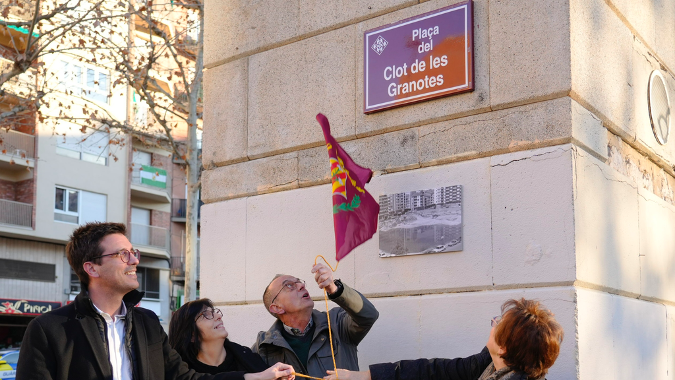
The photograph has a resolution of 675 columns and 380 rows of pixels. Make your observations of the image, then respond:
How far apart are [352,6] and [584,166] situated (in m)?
2.02

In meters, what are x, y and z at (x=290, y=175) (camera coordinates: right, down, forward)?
(-0.34, -0.10, 5.42)

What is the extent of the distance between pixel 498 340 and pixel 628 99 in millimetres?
2408

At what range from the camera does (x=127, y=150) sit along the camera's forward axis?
102 feet

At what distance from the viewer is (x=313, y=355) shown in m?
4.43

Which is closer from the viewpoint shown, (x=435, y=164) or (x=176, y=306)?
(x=435, y=164)

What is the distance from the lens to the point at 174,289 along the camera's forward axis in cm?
3484

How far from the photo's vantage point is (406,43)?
4918 mm

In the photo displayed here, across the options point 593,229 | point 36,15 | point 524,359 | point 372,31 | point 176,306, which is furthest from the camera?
point 176,306

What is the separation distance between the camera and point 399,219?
4785 mm

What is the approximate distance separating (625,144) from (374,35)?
5.95ft

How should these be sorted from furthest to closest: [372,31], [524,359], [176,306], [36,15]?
[176,306], [36,15], [372,31], [524,359]

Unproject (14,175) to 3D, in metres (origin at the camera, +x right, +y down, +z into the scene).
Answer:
(-11.72, -0.51, 27.27)

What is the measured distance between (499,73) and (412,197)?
0.93 meters

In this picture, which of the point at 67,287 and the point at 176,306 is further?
the point at 176,306

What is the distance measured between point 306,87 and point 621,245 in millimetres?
2398

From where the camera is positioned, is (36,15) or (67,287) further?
(67,287)

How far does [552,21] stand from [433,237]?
4.78 ft

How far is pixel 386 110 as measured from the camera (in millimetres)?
5012

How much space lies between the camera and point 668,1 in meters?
5.99

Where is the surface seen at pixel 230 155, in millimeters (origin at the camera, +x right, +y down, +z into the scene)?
(-826, -267, 5793)

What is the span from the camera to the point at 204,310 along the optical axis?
4.57 m

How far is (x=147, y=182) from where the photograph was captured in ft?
107
